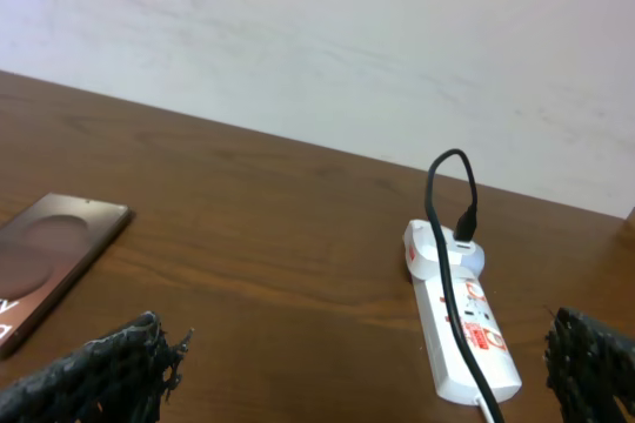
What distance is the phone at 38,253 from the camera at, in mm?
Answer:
285 millimeters
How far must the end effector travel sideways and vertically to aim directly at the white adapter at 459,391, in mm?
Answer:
right by 77 millimeters, down by 158 millimeters
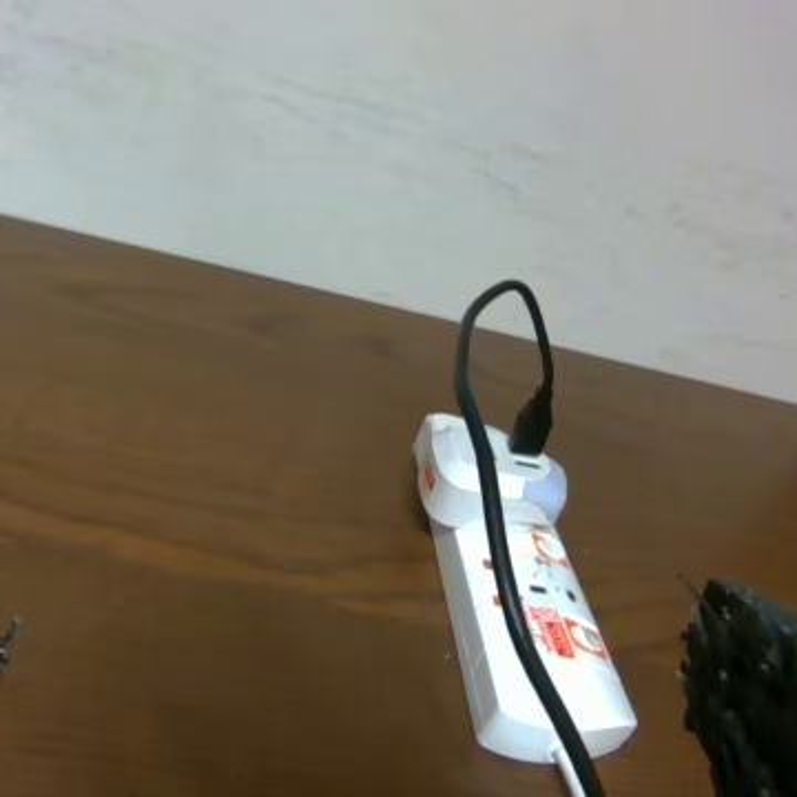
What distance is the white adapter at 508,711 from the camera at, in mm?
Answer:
269 millimeters
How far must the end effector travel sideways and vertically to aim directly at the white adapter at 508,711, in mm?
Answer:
right by 73 millimeters, down by 149 millimeters
